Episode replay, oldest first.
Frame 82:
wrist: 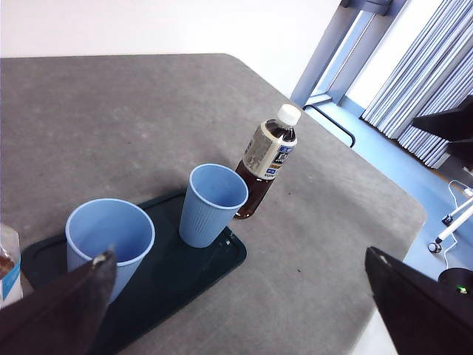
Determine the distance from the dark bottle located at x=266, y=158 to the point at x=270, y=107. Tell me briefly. Roughly 0.498 m in a straight line.
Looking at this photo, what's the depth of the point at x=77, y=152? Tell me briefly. Roughly 0.544 m from the viewpoint.
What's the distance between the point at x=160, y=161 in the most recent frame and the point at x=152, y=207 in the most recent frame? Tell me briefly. Straight line: 0.118 m.
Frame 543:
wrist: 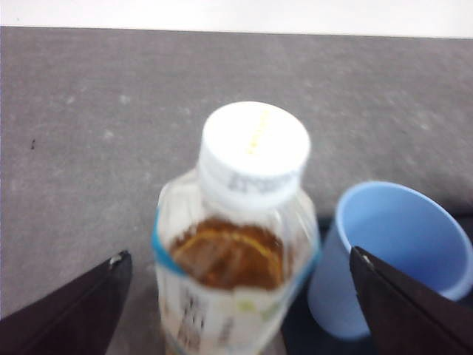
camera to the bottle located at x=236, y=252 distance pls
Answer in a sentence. Its depth is about 0.116 m.
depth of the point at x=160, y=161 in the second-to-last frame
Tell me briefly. Close to 0.612 m.
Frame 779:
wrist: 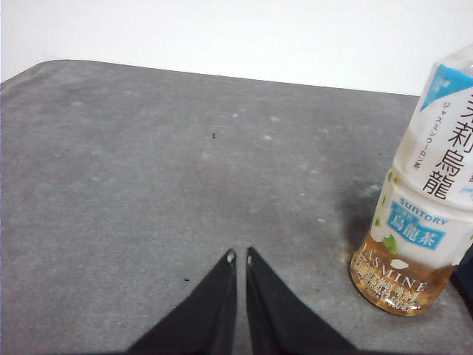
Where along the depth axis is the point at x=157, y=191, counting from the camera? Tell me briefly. Maybe 0.346 m.
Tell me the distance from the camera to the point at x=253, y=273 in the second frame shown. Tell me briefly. About 0.119 m.
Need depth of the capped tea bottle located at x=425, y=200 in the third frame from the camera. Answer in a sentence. That's 0.203 m.
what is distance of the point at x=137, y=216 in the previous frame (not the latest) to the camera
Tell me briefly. 0.320 m.
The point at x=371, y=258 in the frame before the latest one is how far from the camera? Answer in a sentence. It's 0.109 m away.
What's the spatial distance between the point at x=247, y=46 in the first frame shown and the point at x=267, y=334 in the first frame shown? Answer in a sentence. My estimate is 1.029 m.
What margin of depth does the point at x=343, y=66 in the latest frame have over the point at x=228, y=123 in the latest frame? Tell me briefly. 0.177 m.
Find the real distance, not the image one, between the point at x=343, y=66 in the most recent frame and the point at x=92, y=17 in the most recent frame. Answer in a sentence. That's roughly 0.490 m.
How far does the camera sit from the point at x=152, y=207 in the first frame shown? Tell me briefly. 0.522 m, roughly.
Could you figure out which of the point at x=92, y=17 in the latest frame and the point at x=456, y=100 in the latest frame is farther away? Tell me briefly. The point at x=92, y=17 in the latest frame, I'd say.
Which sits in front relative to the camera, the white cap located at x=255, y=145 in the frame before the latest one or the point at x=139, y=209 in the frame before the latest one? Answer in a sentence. The white cap located at x=255, y=145 in the frame before the latest one is in front.
